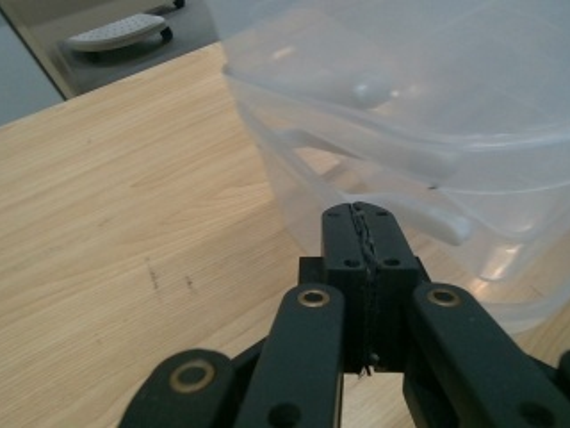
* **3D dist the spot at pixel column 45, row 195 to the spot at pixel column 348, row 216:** 32.3 cm
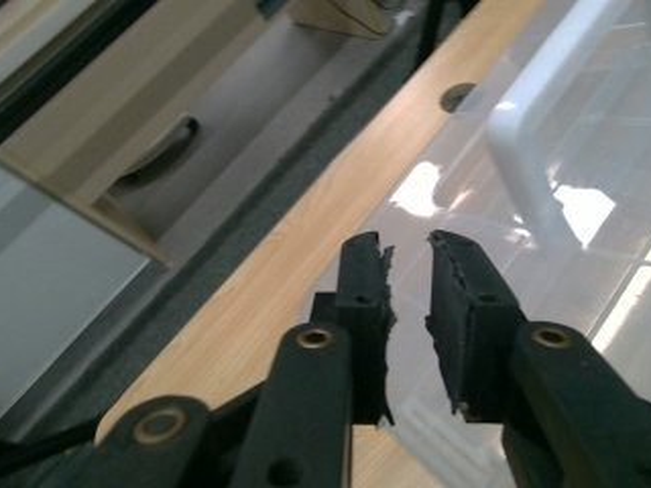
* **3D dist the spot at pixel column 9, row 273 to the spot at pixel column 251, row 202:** 70.0 cm
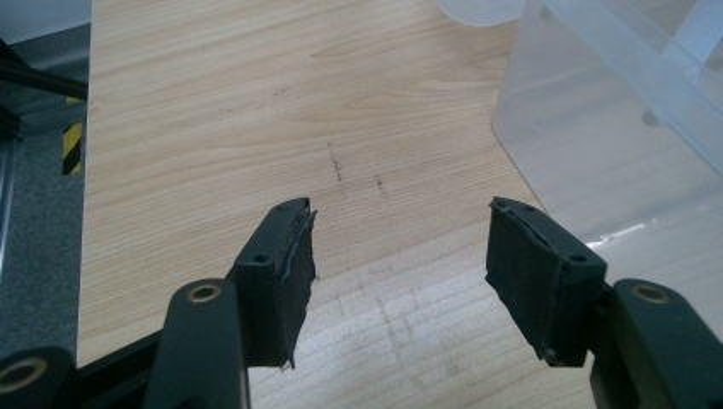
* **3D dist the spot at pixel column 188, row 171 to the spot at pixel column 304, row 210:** 16.1 cm
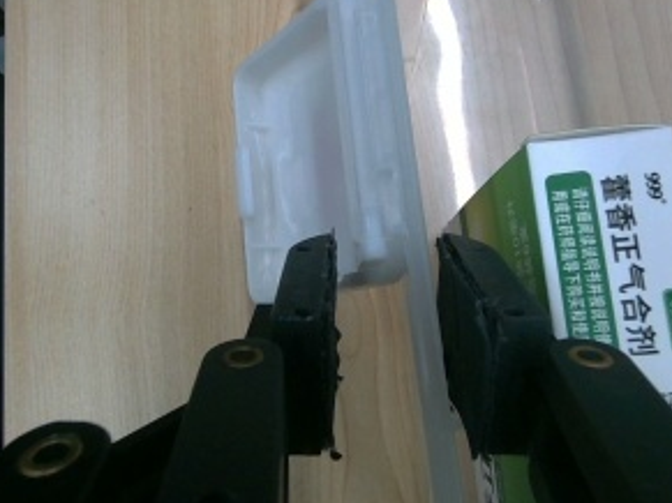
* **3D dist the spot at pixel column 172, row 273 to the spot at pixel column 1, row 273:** 8.6 cm
